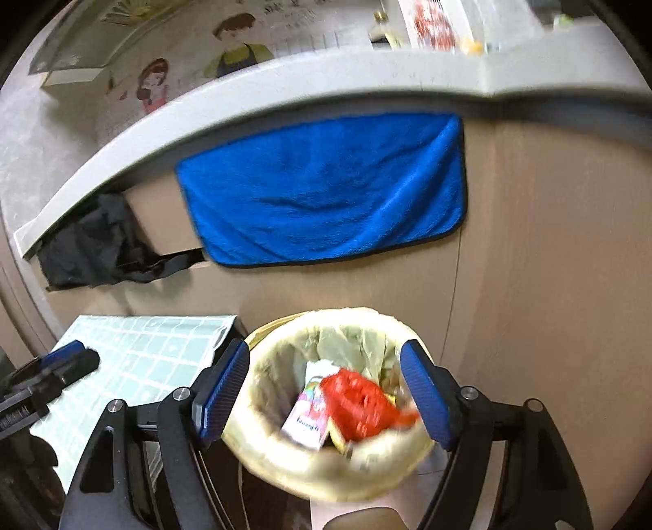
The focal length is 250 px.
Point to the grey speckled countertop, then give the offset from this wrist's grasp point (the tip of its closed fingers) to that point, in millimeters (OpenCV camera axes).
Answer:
(285, 94), offset (-43, -227, 82)

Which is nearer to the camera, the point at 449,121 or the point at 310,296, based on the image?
the point at 449,121

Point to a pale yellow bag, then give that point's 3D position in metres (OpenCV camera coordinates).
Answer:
[285,465], at (-0.037, 0.175, 0.181)

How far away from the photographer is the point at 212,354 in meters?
0.318

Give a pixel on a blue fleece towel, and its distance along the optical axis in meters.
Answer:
(326, 191), 0.277 meters

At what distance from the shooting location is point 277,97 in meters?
0.213

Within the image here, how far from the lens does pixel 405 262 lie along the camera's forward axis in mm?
325

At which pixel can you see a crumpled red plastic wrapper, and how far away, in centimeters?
(359, 403), 22.4 centimeters

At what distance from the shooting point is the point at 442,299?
35.1cm

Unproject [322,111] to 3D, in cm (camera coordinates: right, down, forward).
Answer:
(-0.3, -18.2, 23.5)

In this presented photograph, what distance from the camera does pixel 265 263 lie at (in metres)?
0.335

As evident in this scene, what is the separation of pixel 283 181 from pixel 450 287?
0.274 m

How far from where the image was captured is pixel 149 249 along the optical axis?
1.106 ft

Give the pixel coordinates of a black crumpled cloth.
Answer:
(94, 244)

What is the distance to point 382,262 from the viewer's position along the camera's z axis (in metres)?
0.329

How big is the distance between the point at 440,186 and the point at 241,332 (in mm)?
373

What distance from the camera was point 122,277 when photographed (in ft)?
1.201

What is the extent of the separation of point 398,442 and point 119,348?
49.4cm

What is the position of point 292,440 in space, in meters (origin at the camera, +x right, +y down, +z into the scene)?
(-0.034, 0.175, 0.224)

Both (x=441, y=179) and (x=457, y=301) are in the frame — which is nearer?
(x=441, y=179)

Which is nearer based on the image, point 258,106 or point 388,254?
point 258,106

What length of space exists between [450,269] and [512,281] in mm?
94
